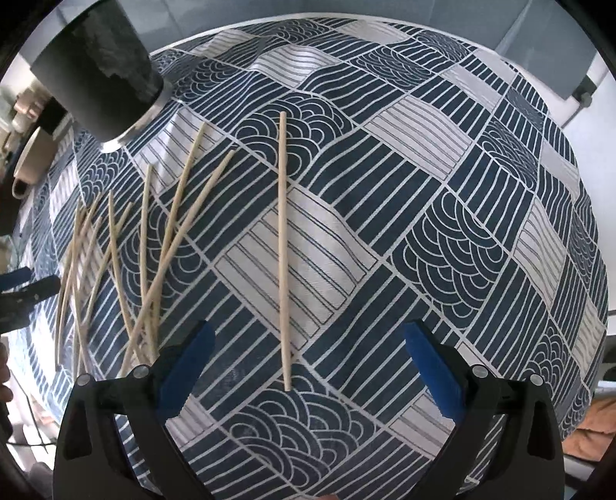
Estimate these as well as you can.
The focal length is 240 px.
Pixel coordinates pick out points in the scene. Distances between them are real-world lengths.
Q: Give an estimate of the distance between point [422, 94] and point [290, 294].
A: 21.4 cm
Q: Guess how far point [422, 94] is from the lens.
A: 16.6 cm
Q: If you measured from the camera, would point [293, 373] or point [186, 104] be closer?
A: point [293, 373]
